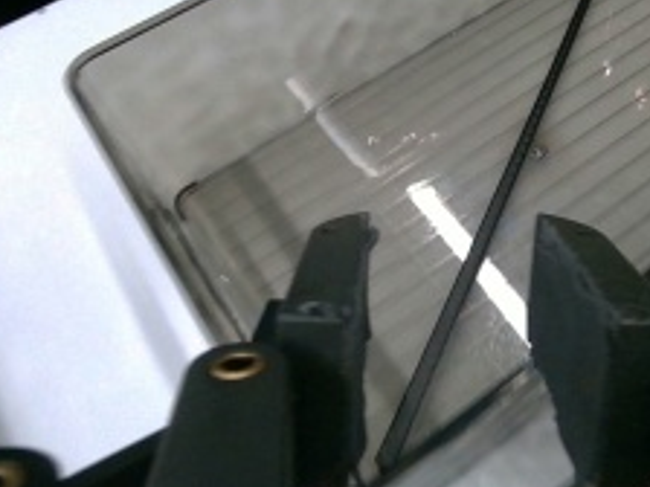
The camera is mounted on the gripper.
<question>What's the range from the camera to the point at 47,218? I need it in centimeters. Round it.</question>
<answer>27 cm, roughly.</answer>
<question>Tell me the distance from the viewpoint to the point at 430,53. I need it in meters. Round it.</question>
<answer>Approximately 0.27 m.</answer>
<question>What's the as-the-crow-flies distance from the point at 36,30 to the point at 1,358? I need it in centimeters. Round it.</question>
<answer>About 18 cm.</answer>
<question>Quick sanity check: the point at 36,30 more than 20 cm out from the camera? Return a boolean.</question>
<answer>true</answer>
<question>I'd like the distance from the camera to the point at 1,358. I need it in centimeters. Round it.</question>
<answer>The depth is 24 cm.</answer>
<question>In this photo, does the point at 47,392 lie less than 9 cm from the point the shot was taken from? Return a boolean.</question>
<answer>false</answer>
